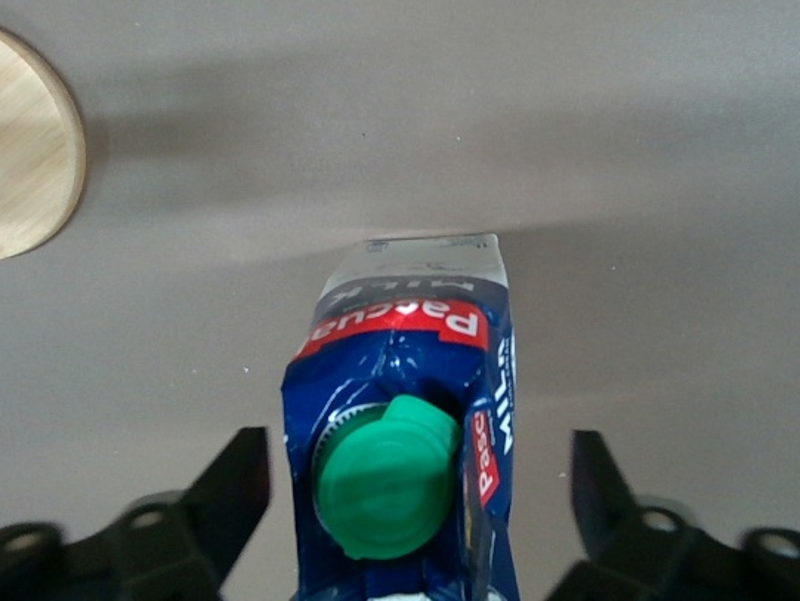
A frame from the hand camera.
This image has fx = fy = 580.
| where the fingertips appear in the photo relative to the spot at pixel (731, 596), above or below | above |
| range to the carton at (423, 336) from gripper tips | 2.0 in |
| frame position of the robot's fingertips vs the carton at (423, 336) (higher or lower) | lower |
